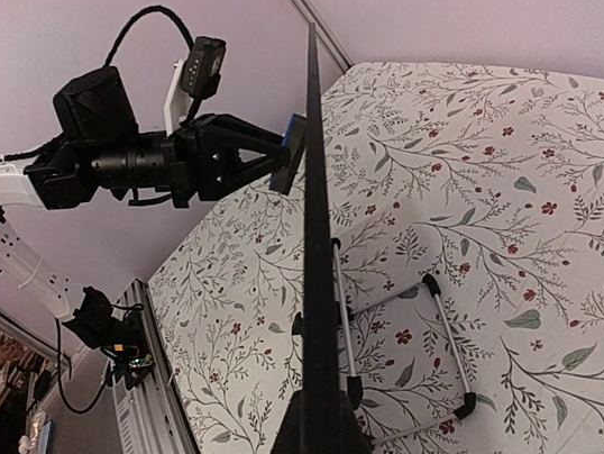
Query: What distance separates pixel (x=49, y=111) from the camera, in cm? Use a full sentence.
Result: Looking through the camera, pixel (x=49, y=111) is about 63.6 cm away.
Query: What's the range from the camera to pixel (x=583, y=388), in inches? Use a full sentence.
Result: Pixel (x=583, y=388) sits 8.8 in from the camera.
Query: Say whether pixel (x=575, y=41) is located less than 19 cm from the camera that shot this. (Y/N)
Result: N
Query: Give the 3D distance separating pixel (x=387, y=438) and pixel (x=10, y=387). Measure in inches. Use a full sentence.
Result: As the crow flies, pixel (x=387, y=438) to pixel (x=10, y=387) is 56.6 in.
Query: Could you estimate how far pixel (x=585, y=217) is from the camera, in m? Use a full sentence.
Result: From the viewpoint of this photo, pixel (x=585, y=217) is 0.302 m away.
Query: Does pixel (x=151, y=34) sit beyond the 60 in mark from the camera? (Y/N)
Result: N
